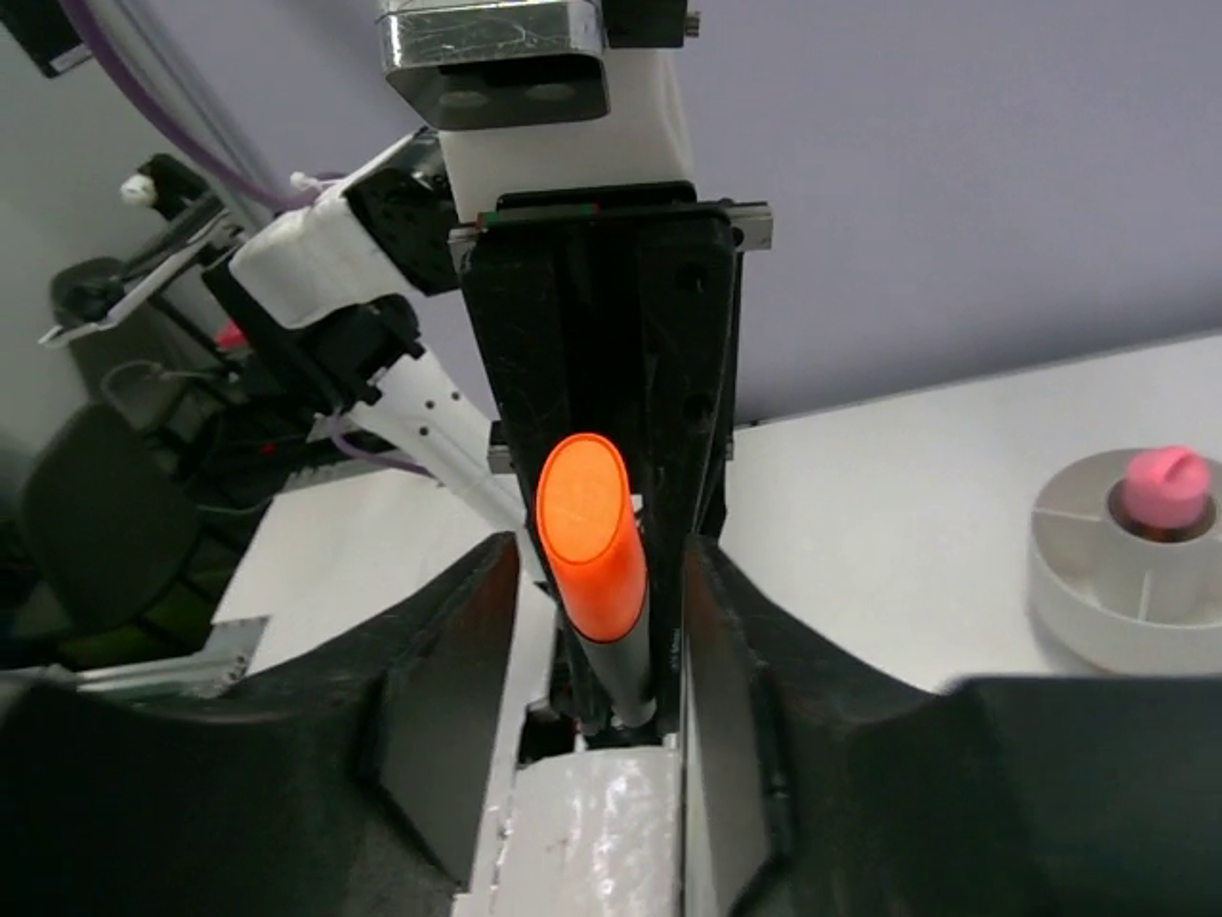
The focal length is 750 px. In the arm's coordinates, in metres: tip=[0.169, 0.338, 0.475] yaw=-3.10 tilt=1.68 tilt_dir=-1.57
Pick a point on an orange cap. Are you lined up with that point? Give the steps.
Orange cap: pixel (594, 516)
Going straight down, the gripper lands at: (598, 549)
Error right in the picture ≈ 0.008 m
Error up in the picture ≈ -0.013 m, ignoring height (the point only appears above the landing spot because of the viewpoint)
Picture right, in the arm's axes = (cos(yaw), sin(yaw)) = (cos(-3.10), sin(-3.10)) = (-0.999, -0.042)
Picture up, in the arm's axes = (-sin(yaw), cos(yaw)) = (0.042, -0.999)
Move = error right * picture right + error up * picture up = 0.008 * (-0.999, -0.042) + (-0.013) * (0.042, -0.999) = (-0.009, 0.013) m
Target = tip + move = (0.169, 0.338) + (-0.009, 0.013) = (0.160, 0.351) m
Distance to move = sqrt((-0.009)^2 + 0.013^2) = 0.016 m
Lined up (within 0.02 m)? 0.016 < 0.02, so yes
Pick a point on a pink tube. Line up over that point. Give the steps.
Pink tube: pixel (1161, 486)
Going straight down, the gripper lands at: (598, 549)
Error right in the picture ≈ 0.244 m
Error up in the picture ≈ 0.218 m
Picture right, in the arm's axes = (cos(yaw), sin(yaw)) = (cos(-3.10), sin(-3.10)) = (-0.999, -0.042)
Picture up, in the arm's axes = (-sin(yaw), cos(yaw)) = (0.042, -0.999)
Move = error right * picture right + error up * picture up = 0.244 * (-0.999, -0.042) + 0.218 * (0.042, -0.999) = (-0.235, -0.228) m
Target = tip + move = (0.169, 0.338) + (-0.235, -0.228) = (-0.066, 0.110) m
Distance to move = sqrt((-0.235)^2 + (-0.228)^2) = 0.327 m
Lined up before the move (within 0.02 m)? 0.327 >= 0.02, so no
